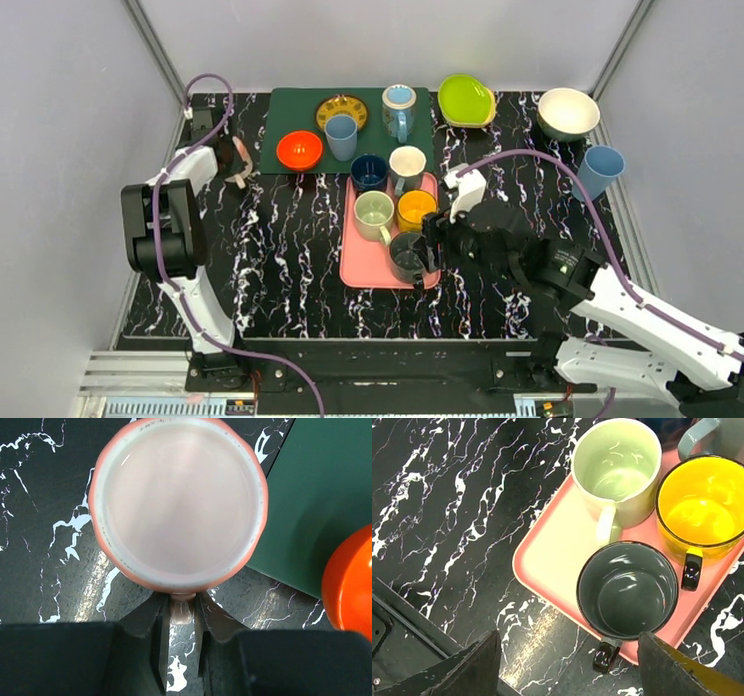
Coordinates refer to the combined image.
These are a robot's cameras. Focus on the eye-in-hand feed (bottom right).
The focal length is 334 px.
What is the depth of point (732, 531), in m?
0.348
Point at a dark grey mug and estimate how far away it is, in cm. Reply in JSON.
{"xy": [628, 592], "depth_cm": 36.4}
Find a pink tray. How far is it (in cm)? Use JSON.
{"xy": [552, 550], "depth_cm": 40.9}
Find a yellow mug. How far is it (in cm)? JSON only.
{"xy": [707, 504], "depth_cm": 35.7}
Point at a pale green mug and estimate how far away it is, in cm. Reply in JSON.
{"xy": [616, 470], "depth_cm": 39.4}
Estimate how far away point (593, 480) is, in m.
0.376
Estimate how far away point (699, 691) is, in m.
0.080
